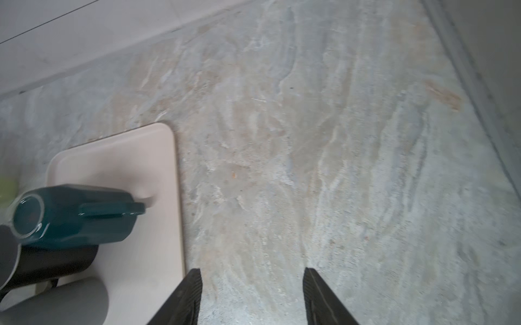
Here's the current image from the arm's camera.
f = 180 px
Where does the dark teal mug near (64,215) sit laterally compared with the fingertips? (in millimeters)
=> left by 226 mm
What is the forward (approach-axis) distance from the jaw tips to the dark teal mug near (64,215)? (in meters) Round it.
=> approximately 0.11 m
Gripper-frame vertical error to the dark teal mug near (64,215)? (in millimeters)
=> down by 52 mm
